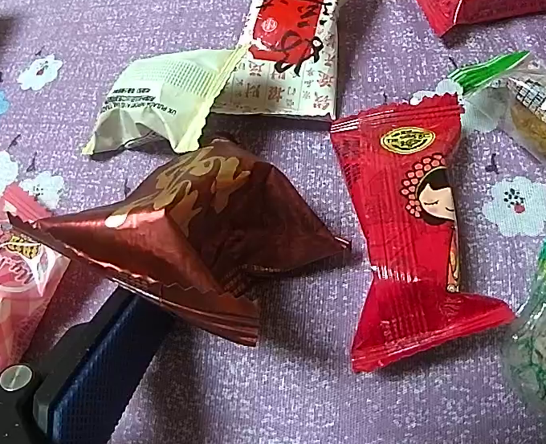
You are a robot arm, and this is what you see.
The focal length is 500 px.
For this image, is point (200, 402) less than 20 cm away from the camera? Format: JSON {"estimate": true}
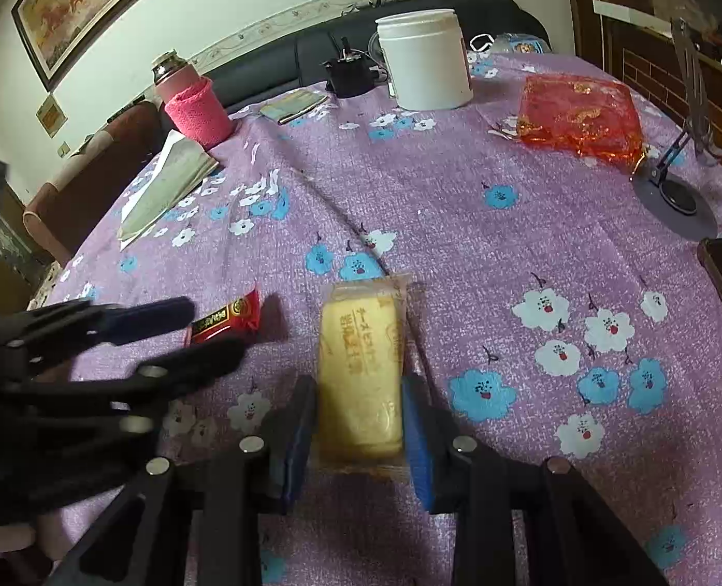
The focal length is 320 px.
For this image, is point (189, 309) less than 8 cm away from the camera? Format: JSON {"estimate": false}
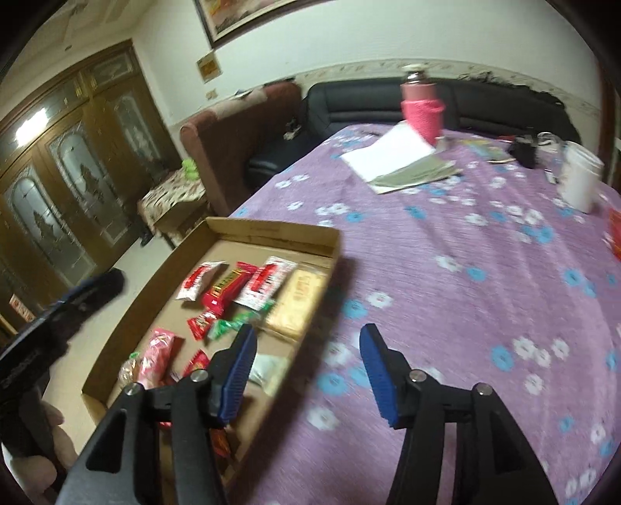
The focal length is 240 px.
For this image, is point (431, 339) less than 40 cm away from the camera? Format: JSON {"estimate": true}
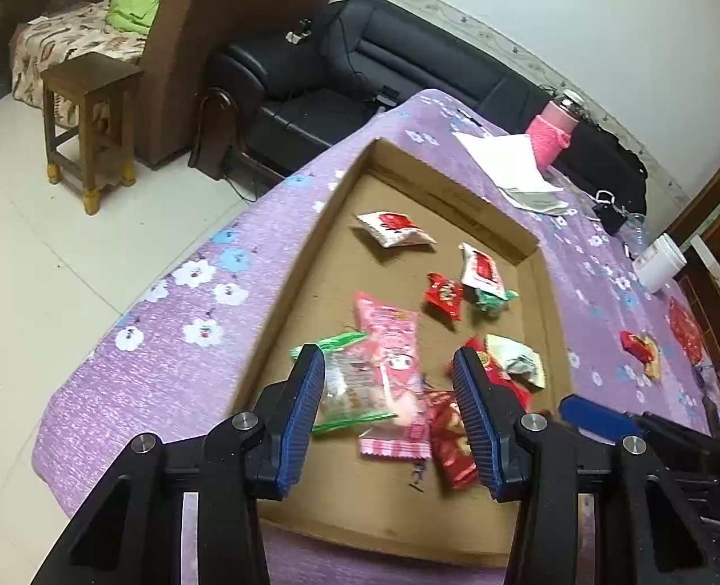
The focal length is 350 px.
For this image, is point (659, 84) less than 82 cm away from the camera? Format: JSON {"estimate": false}
